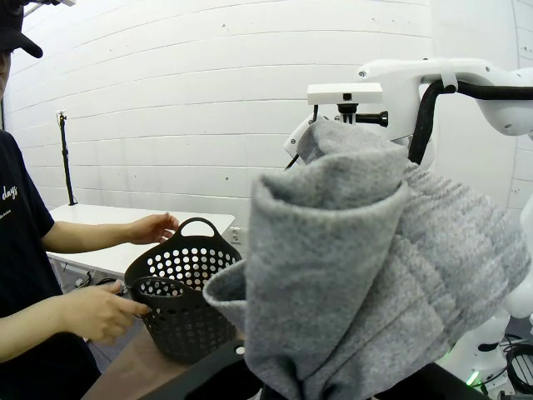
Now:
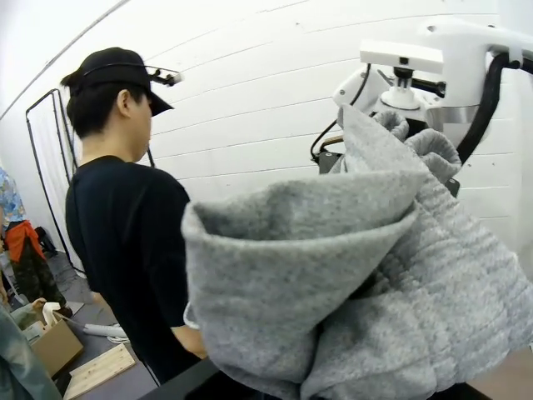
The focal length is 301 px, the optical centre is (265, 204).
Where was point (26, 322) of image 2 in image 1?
out of view
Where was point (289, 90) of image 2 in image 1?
[202, 88]
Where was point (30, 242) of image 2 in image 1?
out of view
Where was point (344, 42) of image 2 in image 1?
[263, 47]
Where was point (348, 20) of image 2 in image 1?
[271, 27]
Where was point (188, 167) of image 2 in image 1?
[100, 153]
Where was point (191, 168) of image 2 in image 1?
[102, 155]
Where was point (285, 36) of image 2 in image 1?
[208, 36]
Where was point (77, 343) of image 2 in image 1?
out of view
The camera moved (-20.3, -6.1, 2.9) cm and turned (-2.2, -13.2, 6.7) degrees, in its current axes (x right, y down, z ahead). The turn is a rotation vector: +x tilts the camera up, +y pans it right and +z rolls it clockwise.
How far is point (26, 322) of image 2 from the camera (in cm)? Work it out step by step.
In image 1: out of view, so can't triangulate
Depth by eye ~ 190.3 cm
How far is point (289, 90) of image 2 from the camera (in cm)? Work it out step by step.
In image 1: (202, 88)
Lens distortion: too large to triangulate
Depth by eye ~ 164.5 cm
